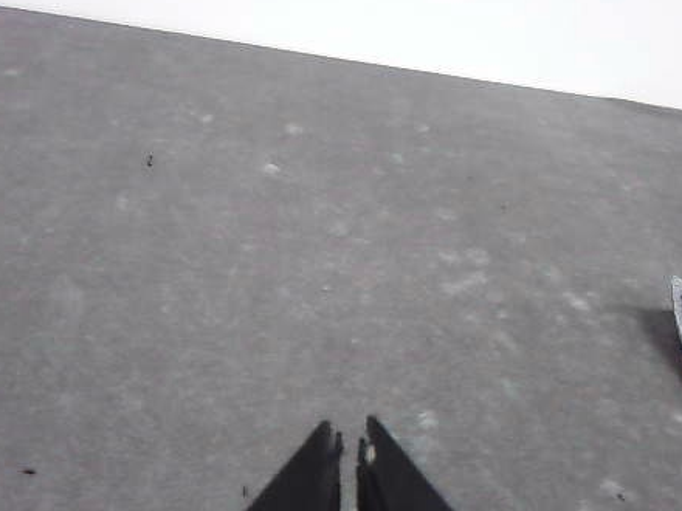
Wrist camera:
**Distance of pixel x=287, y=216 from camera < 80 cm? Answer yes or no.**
Yes

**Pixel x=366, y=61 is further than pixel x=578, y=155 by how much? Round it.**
About 12 cm

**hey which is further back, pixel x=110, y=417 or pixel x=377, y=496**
Pixel x=110, y=417

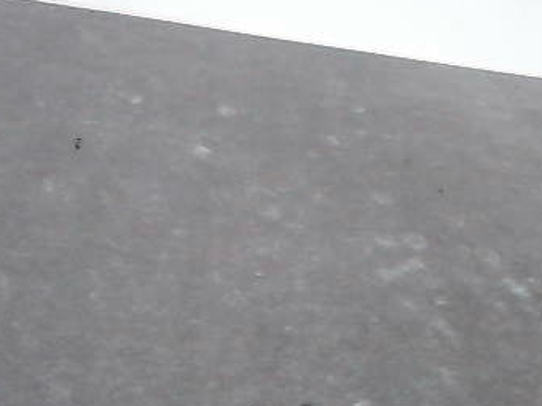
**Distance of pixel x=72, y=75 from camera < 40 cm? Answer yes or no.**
No

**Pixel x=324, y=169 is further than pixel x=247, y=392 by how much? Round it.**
About 20 cm

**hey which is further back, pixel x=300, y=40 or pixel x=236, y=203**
Pixel x=300, y=40

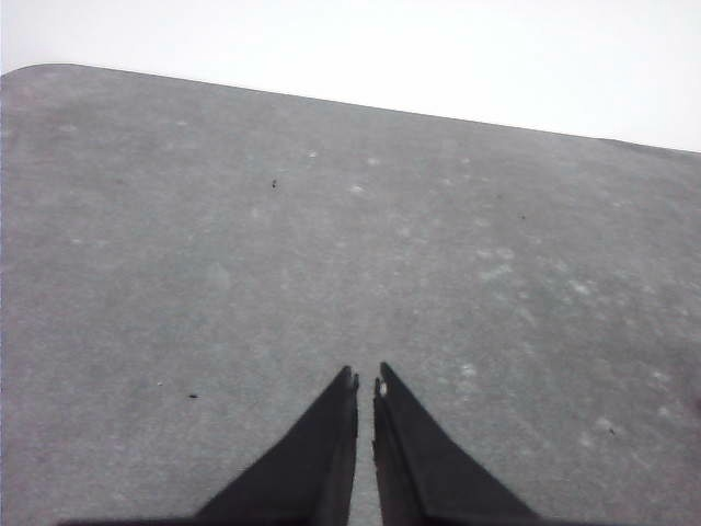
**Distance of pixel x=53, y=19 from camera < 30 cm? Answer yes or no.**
No

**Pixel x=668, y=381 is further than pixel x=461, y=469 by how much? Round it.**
About 23 cm

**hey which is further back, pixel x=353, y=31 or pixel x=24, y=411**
Pixel x=353, y=31

